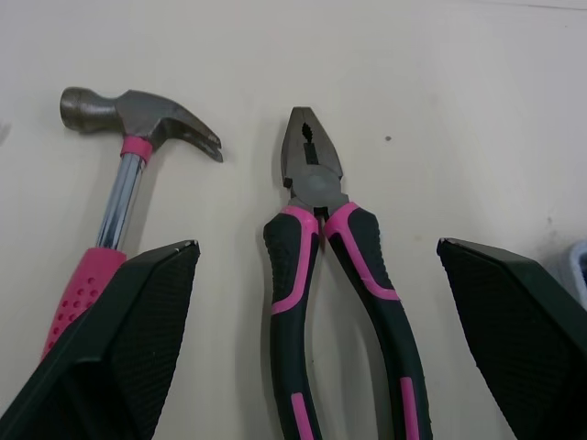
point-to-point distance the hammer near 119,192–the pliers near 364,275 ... 110 mm
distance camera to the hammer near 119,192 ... 156 mm
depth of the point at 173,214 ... 167 mm
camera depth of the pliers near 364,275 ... 143 mm
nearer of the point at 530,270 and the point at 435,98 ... the point at 530,270
